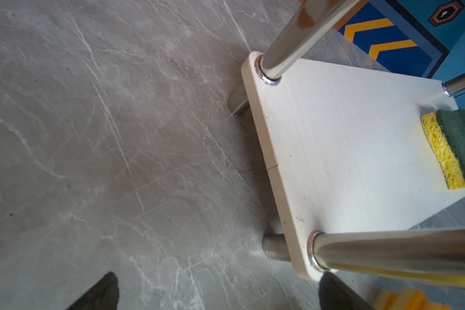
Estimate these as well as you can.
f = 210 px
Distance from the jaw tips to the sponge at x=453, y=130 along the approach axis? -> Roughly 9.3in.
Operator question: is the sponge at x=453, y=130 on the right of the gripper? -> Yes.
